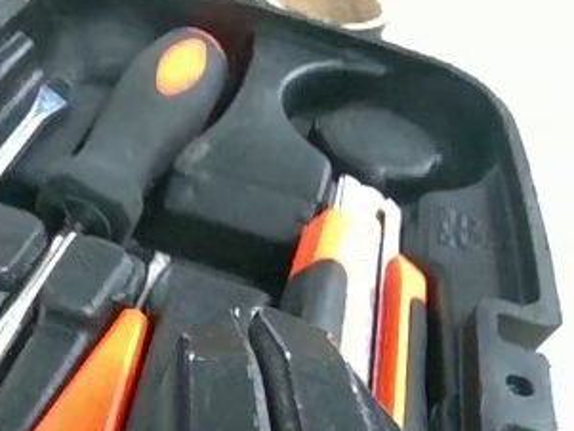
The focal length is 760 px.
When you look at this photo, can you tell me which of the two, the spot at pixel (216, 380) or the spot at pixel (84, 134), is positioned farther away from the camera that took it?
The spot at pixel (84, 134)
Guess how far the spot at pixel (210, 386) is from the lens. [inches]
2.7 inches
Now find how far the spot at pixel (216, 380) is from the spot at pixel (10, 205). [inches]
4.2 inches
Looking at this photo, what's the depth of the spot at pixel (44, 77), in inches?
7.6 inches
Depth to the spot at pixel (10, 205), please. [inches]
6.3 inches
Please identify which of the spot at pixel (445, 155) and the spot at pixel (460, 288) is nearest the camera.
The spot at pixel (460, 288)
